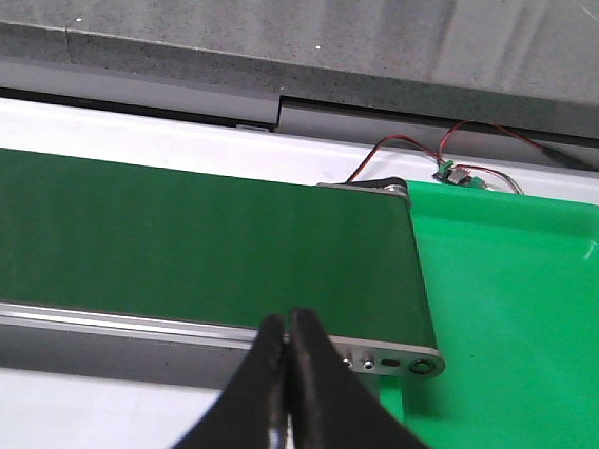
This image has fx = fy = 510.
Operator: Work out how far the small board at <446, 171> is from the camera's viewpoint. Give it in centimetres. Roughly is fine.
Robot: Its depth is about 55 centimetres.
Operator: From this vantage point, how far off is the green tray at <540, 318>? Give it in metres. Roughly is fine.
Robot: The green tray at <540, 318> sits about 0.42 metres away.
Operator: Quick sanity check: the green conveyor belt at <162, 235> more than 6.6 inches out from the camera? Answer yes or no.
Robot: Yes
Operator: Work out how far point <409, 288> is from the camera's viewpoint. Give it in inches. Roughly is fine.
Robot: It's 14 inches away.
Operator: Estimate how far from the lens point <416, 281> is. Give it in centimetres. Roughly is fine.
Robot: About 35 centimetres from the camera.
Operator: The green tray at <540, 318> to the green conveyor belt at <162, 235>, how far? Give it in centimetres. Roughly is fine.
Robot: Approximately 30 centimetres.
